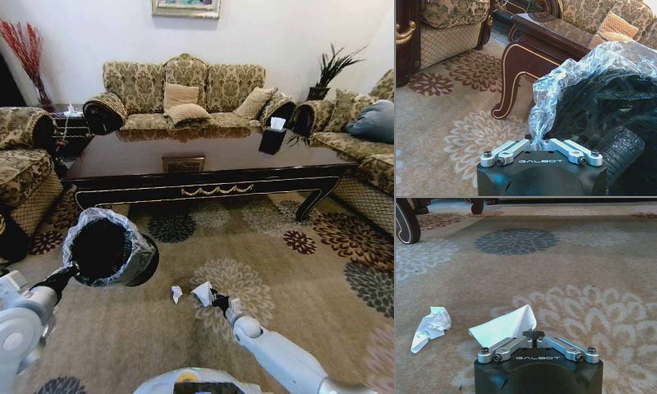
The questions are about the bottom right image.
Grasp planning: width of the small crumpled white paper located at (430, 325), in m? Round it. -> Just about 0.04 metres.
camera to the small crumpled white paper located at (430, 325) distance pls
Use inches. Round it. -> That's 10 inches.
